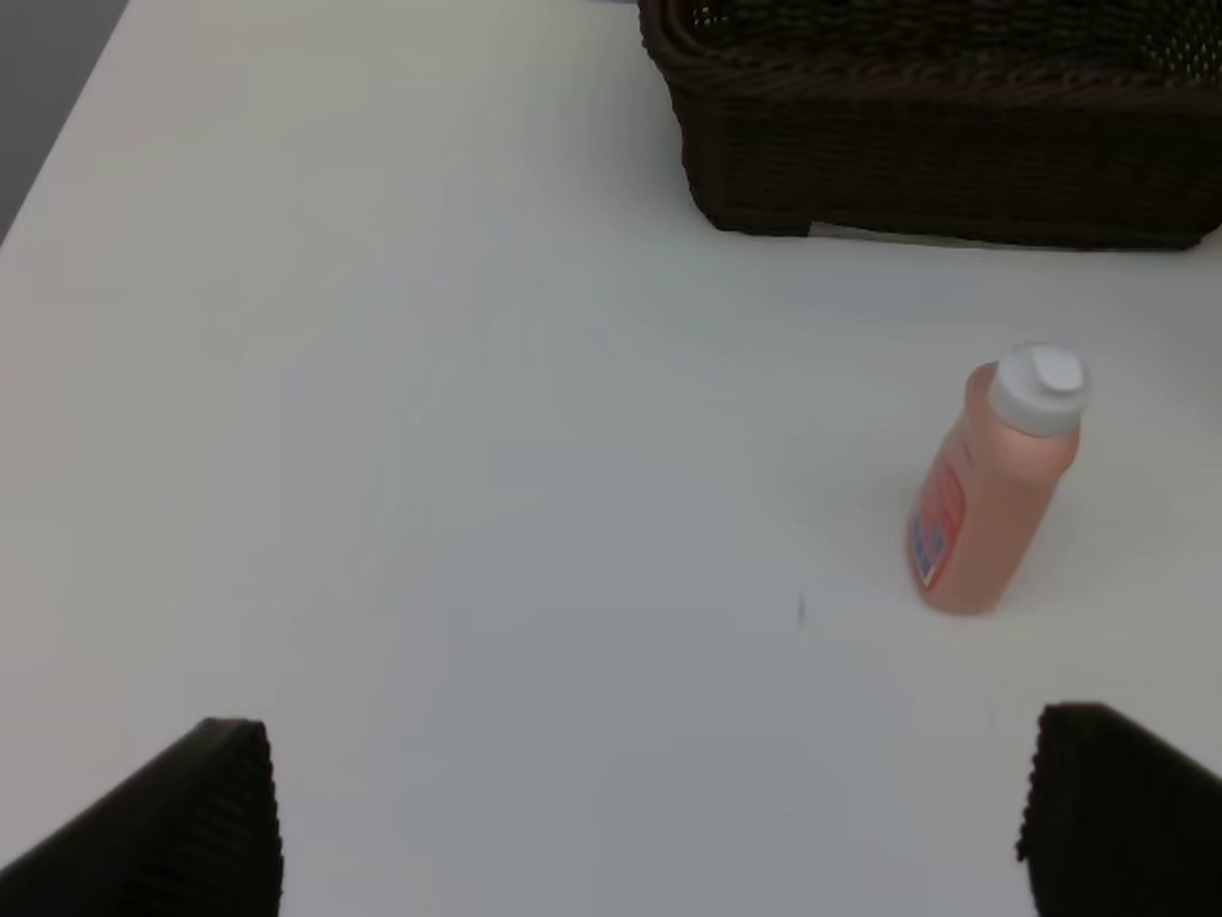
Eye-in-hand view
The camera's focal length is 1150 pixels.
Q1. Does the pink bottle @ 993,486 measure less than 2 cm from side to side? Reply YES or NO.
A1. NO.

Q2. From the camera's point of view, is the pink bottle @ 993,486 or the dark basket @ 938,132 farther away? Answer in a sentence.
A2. Between the dark basket @ 938,132 and the pink bottle @ 993,486, the one lying at greater depth is the dark basket.

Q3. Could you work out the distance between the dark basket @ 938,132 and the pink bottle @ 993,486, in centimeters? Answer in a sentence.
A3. Between the dark basket @ 938,132 and the pink bottle @ 993,486, the distance is 17.9 cm.

